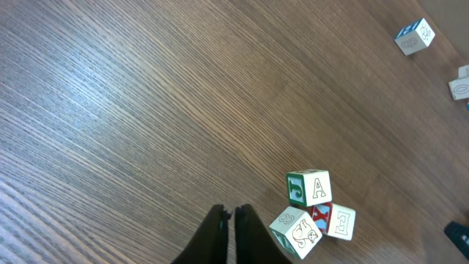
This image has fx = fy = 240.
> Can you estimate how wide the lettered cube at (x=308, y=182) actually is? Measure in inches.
It's about 1.6 inches across.
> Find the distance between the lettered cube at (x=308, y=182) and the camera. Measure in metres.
Depth: 0.220 metres.
